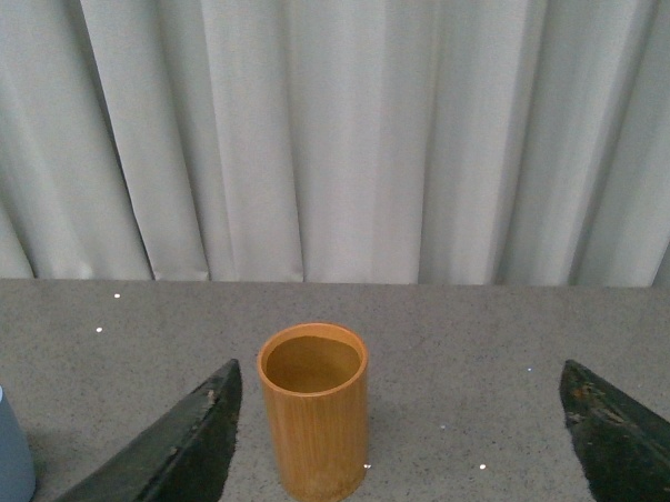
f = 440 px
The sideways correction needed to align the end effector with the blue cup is 28 centimeters to the left.
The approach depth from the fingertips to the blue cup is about 15 centimeters.
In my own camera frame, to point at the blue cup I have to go down.
